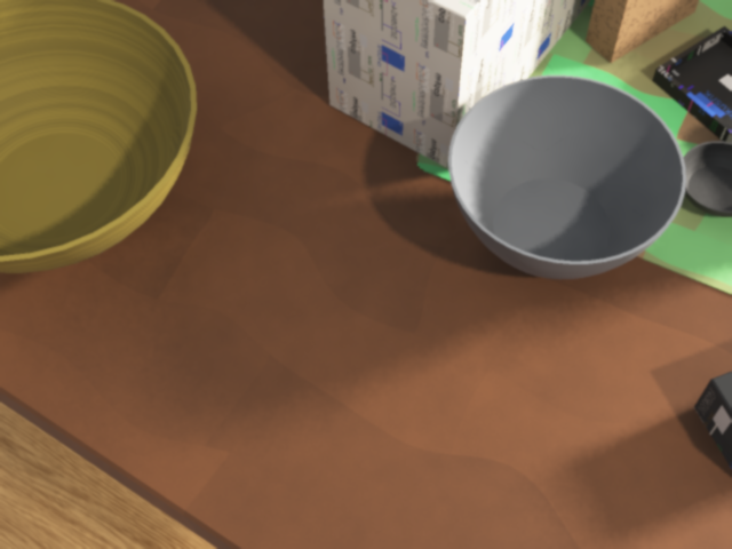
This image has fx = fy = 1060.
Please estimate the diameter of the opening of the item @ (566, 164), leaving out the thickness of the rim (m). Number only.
0.117

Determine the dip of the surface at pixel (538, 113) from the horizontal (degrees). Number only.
67

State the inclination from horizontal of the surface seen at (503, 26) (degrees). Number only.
90

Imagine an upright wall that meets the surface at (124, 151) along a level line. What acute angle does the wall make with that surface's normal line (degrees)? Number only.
14

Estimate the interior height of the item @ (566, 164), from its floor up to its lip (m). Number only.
0.056

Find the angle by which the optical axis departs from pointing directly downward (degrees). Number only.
31

